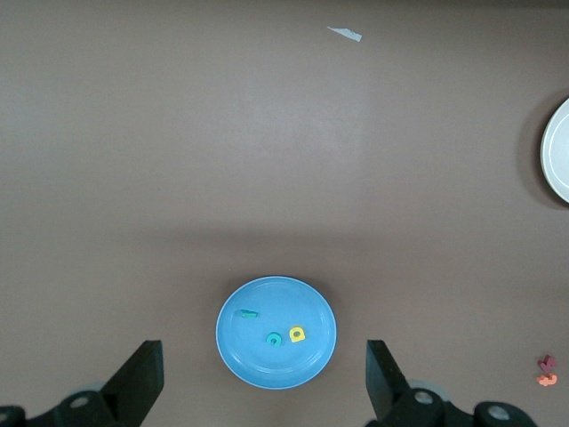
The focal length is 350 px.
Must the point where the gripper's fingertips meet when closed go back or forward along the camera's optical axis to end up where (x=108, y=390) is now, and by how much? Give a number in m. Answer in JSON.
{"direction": "back", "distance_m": 0.050}

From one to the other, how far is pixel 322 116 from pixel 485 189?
0.959ft

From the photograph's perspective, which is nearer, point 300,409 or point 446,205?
point 446,205

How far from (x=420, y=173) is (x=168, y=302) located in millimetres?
469

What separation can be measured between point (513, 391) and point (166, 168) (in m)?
0.714

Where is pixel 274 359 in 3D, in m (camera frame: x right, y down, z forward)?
(-0.022, 0.244, 0.589)

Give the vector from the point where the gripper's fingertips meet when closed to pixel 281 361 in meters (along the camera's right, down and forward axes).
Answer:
(0.000, 0.185, 0.425)

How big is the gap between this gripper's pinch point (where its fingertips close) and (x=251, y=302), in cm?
42.3

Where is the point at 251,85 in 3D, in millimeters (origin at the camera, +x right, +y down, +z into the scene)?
(-56, -204, 535)

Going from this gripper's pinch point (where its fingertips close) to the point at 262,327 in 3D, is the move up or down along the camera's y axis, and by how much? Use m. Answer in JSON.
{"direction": "down", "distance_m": 0.124}

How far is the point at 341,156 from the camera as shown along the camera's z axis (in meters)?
0.550

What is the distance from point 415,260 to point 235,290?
1.006 ft

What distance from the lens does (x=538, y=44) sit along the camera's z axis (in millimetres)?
529

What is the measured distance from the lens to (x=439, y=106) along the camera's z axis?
1.775 feet

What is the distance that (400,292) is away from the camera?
22.93 inches

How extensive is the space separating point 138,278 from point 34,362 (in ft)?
0.795

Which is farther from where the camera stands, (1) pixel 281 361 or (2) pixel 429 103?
(1) pixel 281 361

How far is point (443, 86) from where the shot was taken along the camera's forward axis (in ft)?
1.762

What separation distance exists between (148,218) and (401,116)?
439mm

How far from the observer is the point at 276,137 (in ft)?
1.790

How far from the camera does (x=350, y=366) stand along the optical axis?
0.600 m

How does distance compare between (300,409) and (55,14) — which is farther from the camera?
(300,409)

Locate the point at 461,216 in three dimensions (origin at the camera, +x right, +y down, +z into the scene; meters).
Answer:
(0.288, -0.001, 0.566)

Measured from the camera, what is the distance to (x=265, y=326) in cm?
58.2

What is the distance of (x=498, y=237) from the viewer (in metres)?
0.571
